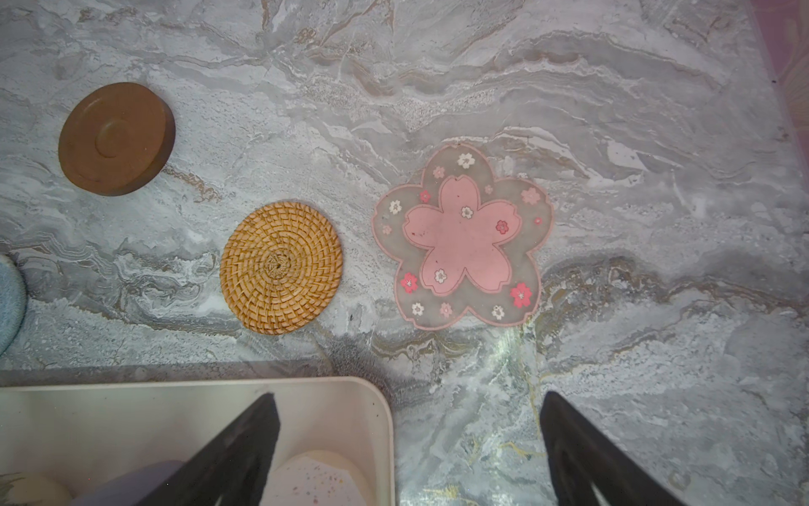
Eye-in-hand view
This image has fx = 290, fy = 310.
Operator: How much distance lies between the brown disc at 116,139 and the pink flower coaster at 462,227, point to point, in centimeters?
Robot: 34.3
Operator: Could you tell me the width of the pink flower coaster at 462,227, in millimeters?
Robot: 146
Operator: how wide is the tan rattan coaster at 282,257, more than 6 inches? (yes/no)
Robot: no
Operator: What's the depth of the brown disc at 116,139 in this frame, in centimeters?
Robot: 27.8
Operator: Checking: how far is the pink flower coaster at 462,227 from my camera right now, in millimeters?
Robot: 245
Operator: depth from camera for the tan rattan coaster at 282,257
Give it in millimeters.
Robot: 248
